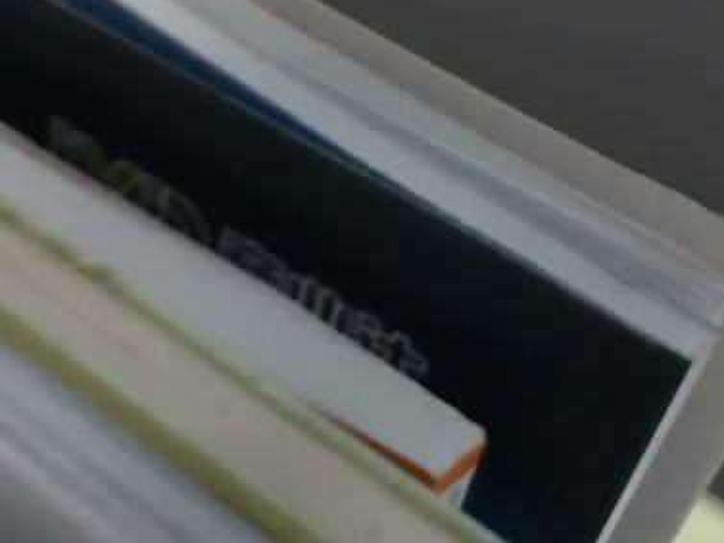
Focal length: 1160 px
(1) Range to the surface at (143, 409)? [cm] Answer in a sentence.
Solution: From where the picture was taken, the surface at (143, 409) is about 20.9 centimetres away.
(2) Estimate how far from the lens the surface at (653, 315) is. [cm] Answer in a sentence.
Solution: Relative to the camera, the surface at (653, 315) sits at a depth of 24.2 centimetres.
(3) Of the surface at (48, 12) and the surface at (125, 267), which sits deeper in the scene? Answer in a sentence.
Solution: Of the surface at (48, 12) and the surface at (125, 267), the more distant from the viewpoint is the surface at (48, 12).
